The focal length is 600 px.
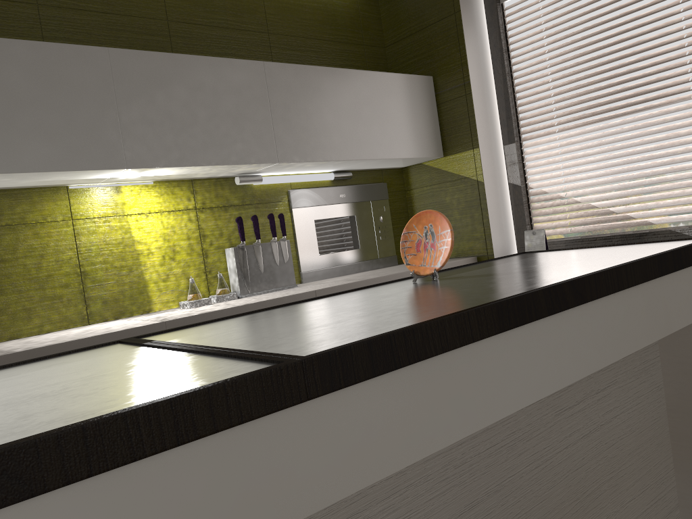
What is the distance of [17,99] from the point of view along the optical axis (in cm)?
192

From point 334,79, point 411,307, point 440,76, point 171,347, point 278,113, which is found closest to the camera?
point 171,347

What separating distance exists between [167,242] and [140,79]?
2.27 ft

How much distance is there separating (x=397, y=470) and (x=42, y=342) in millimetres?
1490

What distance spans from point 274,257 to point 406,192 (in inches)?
42.8

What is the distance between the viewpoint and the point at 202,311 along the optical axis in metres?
2.20

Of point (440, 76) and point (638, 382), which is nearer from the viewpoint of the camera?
point (638, 382)

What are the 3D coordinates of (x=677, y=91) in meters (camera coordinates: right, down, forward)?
(1.37, -0.69, 2.48)

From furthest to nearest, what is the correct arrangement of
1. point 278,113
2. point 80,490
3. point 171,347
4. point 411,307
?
1. point 278,113
2. point 411,307
3. point 171,347
4. point 80,490

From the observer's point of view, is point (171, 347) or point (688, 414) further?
point (688, 414)

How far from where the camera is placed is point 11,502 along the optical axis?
0.55 meters

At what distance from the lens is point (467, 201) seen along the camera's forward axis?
10.3 feet

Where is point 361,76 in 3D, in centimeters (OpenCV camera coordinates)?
(8, -87, 286)

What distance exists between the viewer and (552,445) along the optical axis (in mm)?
1452

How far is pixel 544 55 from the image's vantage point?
11.2m

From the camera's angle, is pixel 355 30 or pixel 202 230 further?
pixel 355 30

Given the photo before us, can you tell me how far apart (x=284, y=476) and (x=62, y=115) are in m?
1.71

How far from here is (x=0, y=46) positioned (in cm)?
190

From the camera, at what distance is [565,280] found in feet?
3.87

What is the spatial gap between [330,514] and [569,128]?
2.38 metres

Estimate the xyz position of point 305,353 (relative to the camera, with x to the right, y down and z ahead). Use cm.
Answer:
(-6, 13, 82)

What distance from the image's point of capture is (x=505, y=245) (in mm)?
3128

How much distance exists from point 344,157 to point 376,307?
1660 millimetres
